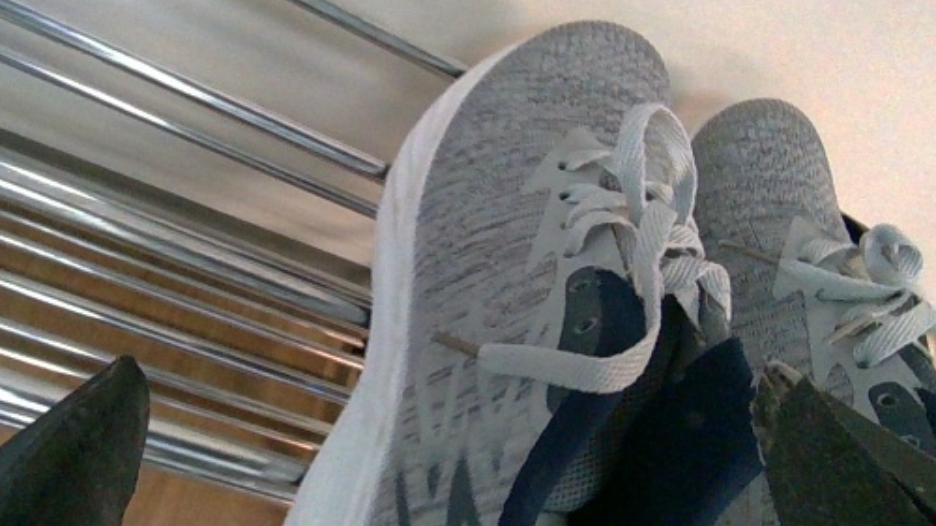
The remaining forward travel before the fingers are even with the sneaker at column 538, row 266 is 9.6 centimeters.
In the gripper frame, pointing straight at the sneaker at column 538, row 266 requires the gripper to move down.
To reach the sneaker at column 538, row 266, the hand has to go right.
